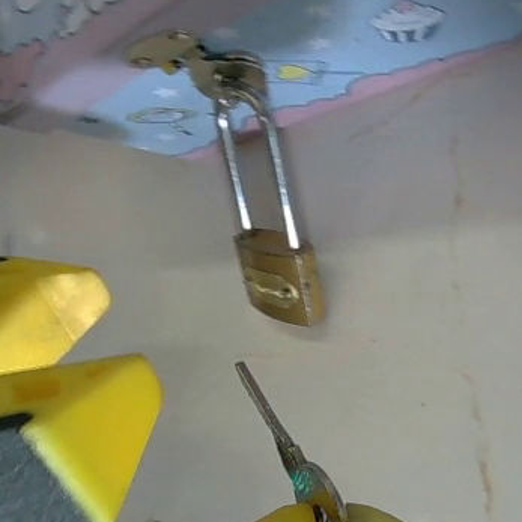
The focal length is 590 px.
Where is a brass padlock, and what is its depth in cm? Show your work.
Position in the image: (280, 267)
Endpoints: (237, 79), (291, 323)
Apparent size = sqrt((291 - 237)**2 + (323 - 79)**2) = 250 px
True size ~ 7.3 cm
Distance = focal length * true size / apparent size = 590 * 7.3 / 250 = 17.2 cm
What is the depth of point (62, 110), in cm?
17.8
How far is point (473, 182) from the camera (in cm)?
15.7
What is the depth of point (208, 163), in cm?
23.3
